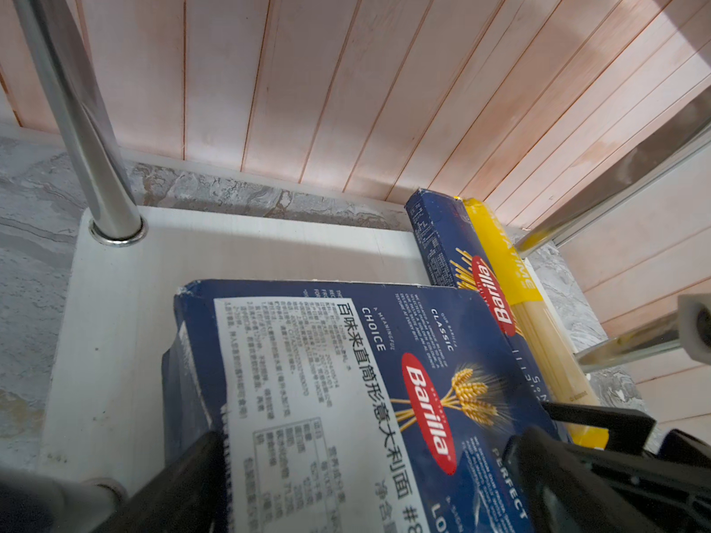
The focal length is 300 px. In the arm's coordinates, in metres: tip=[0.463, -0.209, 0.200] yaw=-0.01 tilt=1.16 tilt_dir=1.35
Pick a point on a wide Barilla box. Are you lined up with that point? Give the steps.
Wide Barilla box: at (360, 387)
Spot straight below the gripper: (344, 457)
Error right in the image: about 0.007 m
Error up in the image: about 0.026 m
Image right, in the arm's axes = (cos(yaw), sin(yaw)) = (cos(-0.01), sin(-0.01)) = (1.000, -0.010)
Image up, in the arm's axes = (-sin(yaw), cos(yaw)) = (0.010, 1.000)
Move = error right * image right + error up * image up = 0.007 * (1.000, -0.010) + 0.026 * (0.010, 1.000) = (0.007, 0.026) m
New position = tip + move = (0.463, -0.209) + (0.007, 0.026) = (0.470, -0.183) m
Length of the move = sqrt(0.007^2 + 0.026^2) = 0.027 m
Lined up (within 0.02 m)? 0.027 >= 0.02, so no
